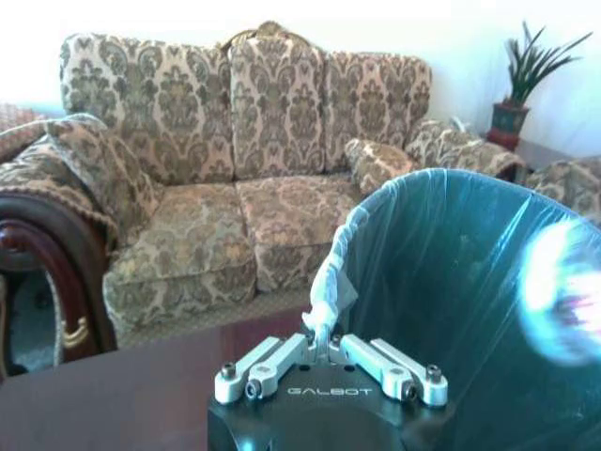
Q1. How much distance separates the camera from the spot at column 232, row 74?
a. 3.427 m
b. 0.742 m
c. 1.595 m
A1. c. 1.595 m

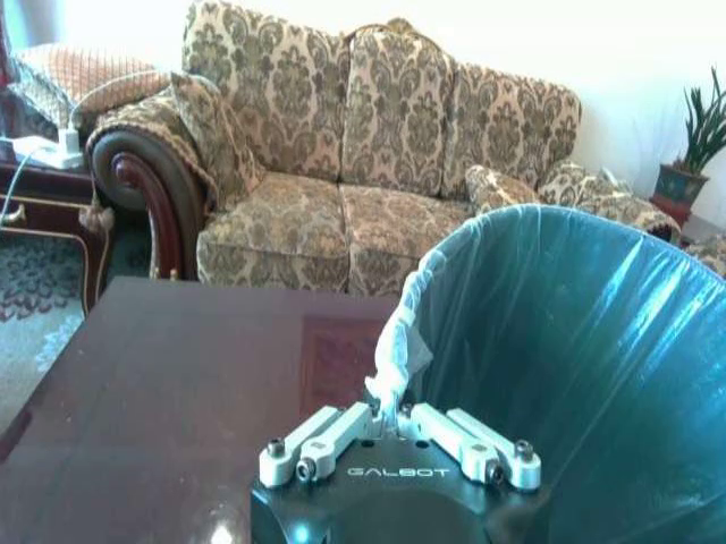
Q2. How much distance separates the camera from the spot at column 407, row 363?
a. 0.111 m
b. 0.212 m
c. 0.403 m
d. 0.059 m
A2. b. 0.212 m

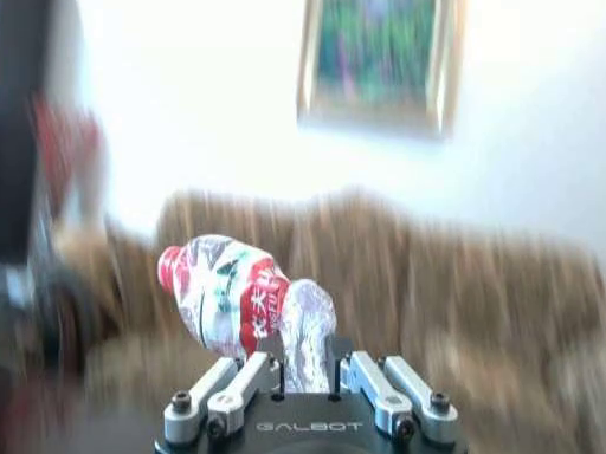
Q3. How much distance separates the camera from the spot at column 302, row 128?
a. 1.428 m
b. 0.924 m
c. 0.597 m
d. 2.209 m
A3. d. 2.209 m

